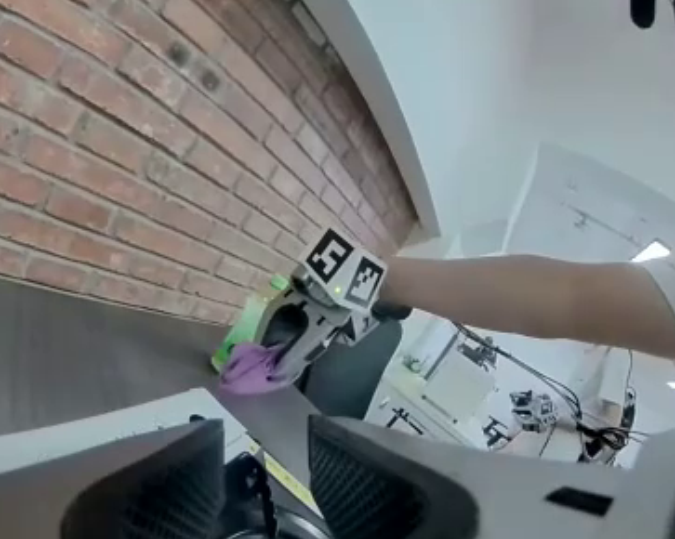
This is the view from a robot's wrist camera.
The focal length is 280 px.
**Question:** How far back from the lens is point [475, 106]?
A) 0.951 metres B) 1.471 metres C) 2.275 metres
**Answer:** A

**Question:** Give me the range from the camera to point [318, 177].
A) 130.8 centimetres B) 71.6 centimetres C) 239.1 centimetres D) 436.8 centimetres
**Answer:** B

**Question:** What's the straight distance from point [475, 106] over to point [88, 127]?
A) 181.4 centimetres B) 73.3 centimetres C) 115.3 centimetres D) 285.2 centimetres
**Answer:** C

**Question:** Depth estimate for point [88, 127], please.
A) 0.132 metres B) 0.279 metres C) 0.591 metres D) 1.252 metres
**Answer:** B

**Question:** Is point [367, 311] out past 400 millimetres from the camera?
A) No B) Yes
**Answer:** A

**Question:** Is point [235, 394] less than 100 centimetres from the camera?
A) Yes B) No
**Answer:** A

